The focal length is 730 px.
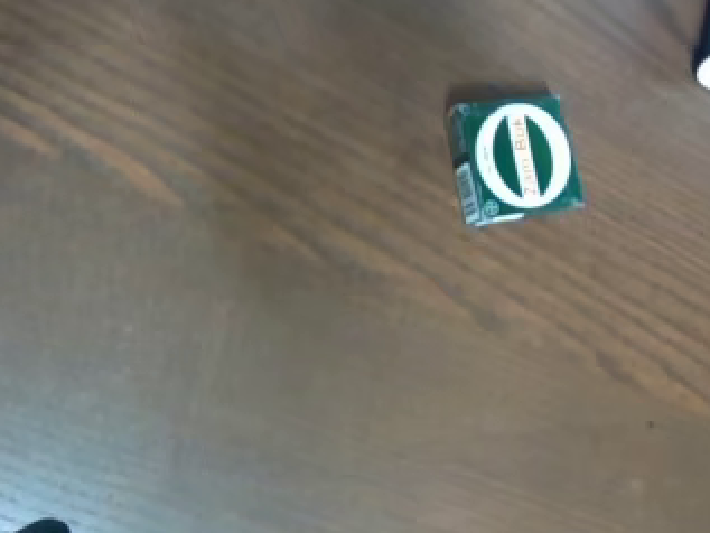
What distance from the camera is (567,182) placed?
39.4 cm

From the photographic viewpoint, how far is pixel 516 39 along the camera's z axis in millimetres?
428

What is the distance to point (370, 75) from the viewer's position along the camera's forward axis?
1.322ft

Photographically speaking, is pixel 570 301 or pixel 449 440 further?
pixel 570 301

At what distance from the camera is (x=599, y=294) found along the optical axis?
419 millimetres

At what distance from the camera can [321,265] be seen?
0.381 meters

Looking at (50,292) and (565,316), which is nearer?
(50,292)

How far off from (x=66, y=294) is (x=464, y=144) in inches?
8.28

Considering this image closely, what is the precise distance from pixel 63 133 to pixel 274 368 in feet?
0.491

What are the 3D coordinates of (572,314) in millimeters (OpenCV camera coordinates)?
(126, 28, 412)

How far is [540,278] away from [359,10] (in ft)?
0.590

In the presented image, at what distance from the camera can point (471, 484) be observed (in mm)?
384

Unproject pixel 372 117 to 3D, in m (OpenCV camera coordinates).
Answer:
(0.011, -0.080, 0.399)

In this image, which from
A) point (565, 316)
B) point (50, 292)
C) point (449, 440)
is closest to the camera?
point (50, 292)

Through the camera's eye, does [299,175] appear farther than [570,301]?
No

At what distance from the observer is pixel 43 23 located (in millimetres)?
365

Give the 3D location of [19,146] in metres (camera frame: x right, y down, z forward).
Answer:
(-0.155, -0.055, 0.355)

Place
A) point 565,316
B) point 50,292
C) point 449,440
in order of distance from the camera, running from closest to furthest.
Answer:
point 50,292
point 449,440
point 565,316

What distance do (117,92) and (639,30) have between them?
1.023 feet

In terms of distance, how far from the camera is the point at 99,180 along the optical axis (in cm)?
36.1

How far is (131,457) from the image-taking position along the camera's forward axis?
34.7 centimetres

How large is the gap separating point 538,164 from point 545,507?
19.0 cm

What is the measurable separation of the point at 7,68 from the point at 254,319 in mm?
163
